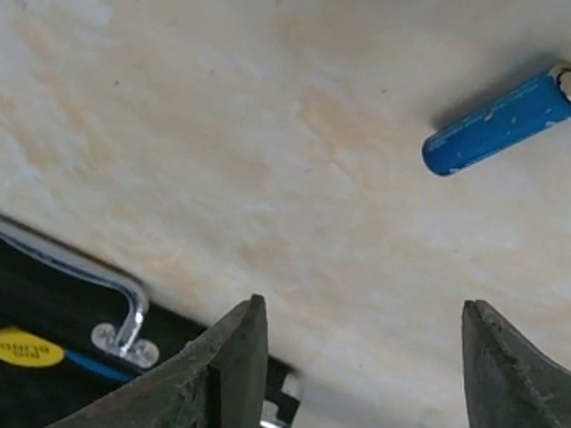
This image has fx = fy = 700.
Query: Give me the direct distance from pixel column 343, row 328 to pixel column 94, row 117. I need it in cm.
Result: That's roughly 14.6 cm.
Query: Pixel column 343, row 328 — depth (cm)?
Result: 31.8 cm or so.
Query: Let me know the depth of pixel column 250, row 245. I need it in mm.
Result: Roughly 276 mm.
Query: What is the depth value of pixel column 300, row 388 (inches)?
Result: Approximately 16.7 in.
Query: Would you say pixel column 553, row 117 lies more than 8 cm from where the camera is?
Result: Yes.
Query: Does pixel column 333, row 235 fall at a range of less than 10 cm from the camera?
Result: No.
